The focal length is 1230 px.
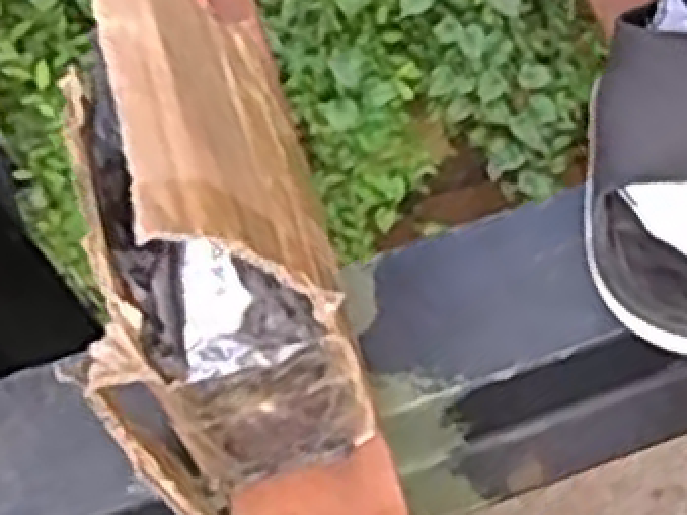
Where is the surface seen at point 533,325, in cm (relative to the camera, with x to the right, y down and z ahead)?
(8.1, 2.9, 52.4)

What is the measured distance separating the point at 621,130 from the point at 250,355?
0.188 meters

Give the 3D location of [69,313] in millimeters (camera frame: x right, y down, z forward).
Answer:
(-239, 48, 1175)

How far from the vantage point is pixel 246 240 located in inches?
14.87

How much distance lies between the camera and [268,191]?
16.23 inches

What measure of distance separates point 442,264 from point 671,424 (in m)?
0.179

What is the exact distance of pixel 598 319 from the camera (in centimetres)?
51.9

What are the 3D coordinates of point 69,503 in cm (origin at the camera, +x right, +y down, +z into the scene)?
(-10.8, 10.0, 54.0)

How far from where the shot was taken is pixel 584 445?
2.124 ft

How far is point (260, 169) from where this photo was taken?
42.0 cm

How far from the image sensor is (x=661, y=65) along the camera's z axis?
500 millimetres

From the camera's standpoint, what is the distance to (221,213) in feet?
1.229

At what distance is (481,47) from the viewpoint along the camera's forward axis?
2803 mm

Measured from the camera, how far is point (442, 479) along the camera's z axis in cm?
65.1
